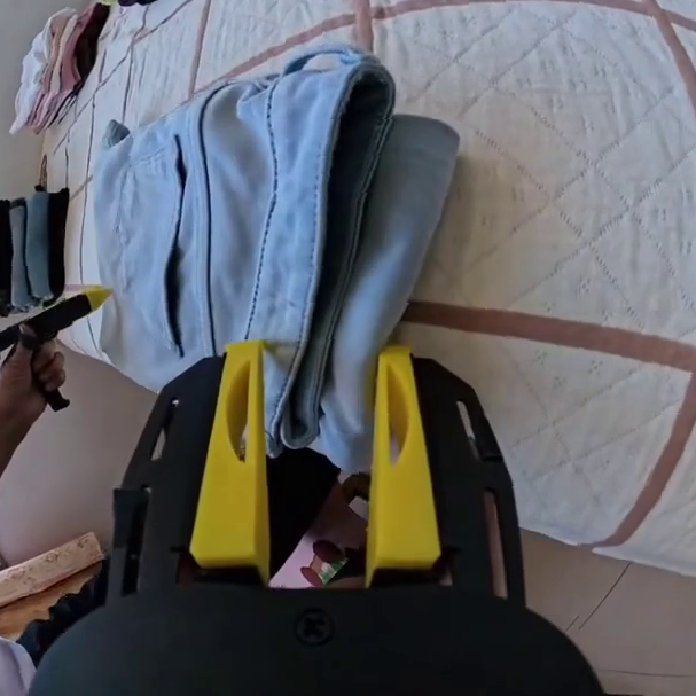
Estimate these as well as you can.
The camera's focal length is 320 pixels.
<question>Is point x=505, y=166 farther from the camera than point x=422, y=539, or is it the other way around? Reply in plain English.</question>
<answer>Of point x=505, y=166 and point x=422, y=539, the more distant from the viewpoint is point x=505, y=166.</answer>
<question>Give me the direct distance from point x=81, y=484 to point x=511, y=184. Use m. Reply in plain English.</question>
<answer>The actual distance between point x=81, y=484 and point x=511, y=184 is close to 1.677 m.</answer>
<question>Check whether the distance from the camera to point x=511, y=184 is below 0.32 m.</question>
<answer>yes</answer>
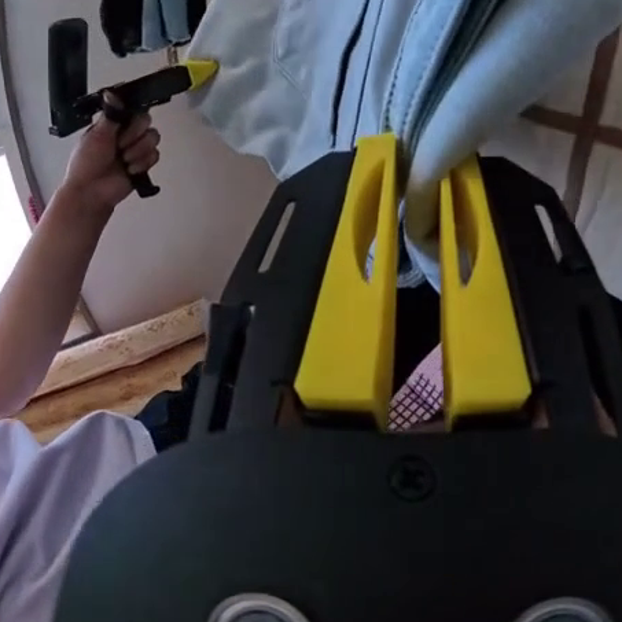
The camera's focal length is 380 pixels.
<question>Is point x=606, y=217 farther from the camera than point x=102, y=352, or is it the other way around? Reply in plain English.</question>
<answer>Of point x=606, y=217 and point x=102, y=352, the more distant from the viewpoint is point x=102, y=352.</answer>
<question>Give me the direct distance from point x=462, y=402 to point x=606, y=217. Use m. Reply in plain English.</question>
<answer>The actual distance between point x=462, y=402 and point x=606, y=217 is close to 0.210 m.</answer>
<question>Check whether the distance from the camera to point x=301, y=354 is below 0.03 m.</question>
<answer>no</answer>
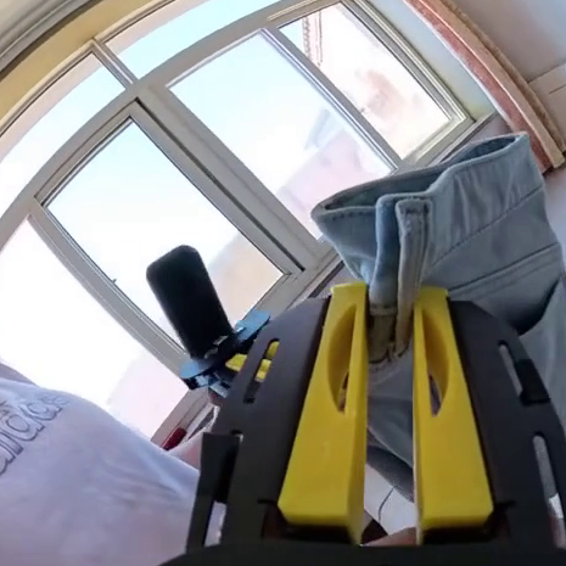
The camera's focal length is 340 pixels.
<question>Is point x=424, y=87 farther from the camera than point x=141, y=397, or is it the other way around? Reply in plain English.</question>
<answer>Of point x=424, y=87 and point x=141, y=397, the more distant from the viewpoint is point x=424, y=87.</answer>
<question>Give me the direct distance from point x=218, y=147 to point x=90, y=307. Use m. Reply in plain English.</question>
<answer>The actual distance between point x=218, y=147 and point x=90, y=307 is close to 0.979 m.</answer>
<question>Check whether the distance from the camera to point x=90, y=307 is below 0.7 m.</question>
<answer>no</answer>
